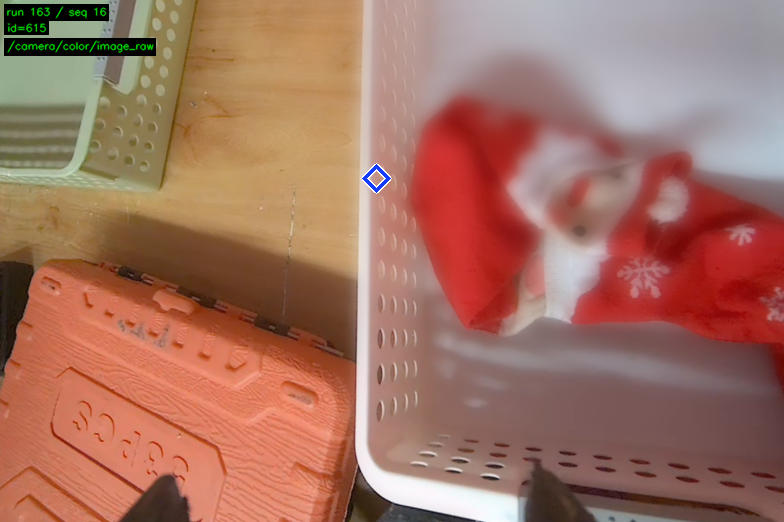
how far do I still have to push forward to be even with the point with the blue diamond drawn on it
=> 6.2 in along the approach axis.
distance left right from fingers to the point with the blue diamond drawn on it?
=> 0.3 in to the right to line up with the point with the blue diamond drawn on it.
